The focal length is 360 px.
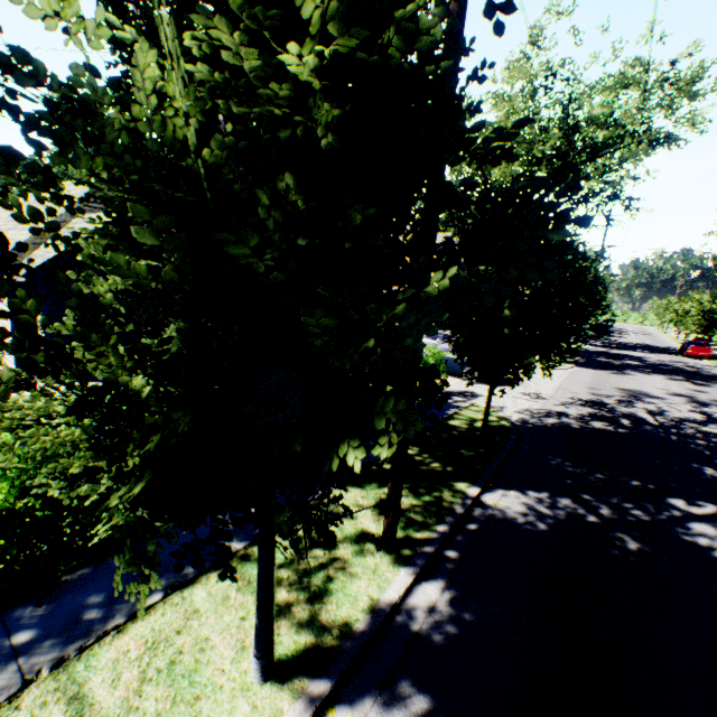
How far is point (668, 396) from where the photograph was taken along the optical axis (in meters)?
17.4

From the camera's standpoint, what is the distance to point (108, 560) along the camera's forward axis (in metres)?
4.64

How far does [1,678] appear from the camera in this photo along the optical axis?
326cm

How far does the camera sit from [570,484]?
7980mm

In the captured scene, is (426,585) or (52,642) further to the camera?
(426,585)

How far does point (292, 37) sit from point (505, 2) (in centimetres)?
126

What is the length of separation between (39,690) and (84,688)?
366 mm

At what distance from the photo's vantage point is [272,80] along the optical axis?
1675mm

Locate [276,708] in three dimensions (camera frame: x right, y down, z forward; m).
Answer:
(-0.74, 3.15, 3.23)

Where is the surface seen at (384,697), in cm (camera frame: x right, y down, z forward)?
(26, 331, 351)

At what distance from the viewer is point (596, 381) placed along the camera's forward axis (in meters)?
19.1

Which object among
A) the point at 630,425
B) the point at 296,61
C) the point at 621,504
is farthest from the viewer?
the point at 630,425

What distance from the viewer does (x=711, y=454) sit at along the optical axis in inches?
414

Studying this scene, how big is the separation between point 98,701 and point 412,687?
289 cm

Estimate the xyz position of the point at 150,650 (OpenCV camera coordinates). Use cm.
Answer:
(-209, 294, 361)

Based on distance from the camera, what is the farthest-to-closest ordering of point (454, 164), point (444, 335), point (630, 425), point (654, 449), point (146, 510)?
point (444, 335) → point (630, 425) → point (654, 449) → point (146, 510) → point (454, 164)

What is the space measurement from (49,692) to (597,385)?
21.0 meters

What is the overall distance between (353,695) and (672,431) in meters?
13.8

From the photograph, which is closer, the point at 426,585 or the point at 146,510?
the point at 146,510

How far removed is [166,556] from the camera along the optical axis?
4.80m

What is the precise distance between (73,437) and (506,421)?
11.1 metres

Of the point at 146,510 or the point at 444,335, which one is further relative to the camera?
the point at 444,335

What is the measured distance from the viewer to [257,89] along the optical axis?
204 centimetres
